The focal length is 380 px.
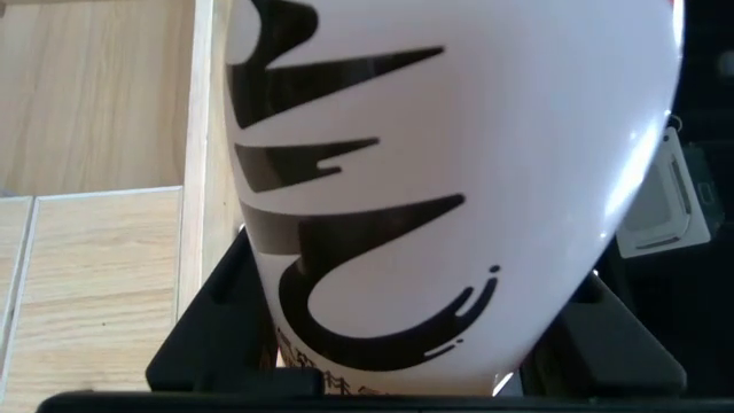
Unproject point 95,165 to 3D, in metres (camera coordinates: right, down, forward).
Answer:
(-0.640, -0.092, 0.902)

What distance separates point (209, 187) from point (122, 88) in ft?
2.681

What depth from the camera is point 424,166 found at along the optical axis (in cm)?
5.2

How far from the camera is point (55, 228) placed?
328 millimetres

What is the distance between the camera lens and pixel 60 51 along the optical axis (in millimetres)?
1007

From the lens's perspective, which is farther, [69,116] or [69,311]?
[69,116]

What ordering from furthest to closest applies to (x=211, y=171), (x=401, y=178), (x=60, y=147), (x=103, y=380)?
(x=60, y=147), (x=211, y=171), (x=103, y=380), (x=401, y=178)

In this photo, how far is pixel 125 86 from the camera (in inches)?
38.42

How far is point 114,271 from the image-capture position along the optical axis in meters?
0.317

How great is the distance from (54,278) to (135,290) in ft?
0.229

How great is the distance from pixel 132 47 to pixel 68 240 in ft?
2.965

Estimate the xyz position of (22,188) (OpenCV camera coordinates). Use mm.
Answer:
(-769, -36, 853)

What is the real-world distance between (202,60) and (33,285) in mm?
247

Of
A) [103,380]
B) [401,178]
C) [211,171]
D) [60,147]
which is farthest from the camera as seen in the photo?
[60,147]

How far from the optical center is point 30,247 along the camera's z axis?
0.323m

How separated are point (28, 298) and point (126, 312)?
0.082 m

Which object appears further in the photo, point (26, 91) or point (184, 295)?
point (26, 91)

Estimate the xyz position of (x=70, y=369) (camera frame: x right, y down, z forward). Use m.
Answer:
(-0.228, 0.128, 0.294)

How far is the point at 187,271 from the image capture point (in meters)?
0.318

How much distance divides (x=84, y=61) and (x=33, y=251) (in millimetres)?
917

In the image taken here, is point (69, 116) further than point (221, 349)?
Yes

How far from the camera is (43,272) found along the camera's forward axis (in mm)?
317

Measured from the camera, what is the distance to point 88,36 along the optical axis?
102.4cm
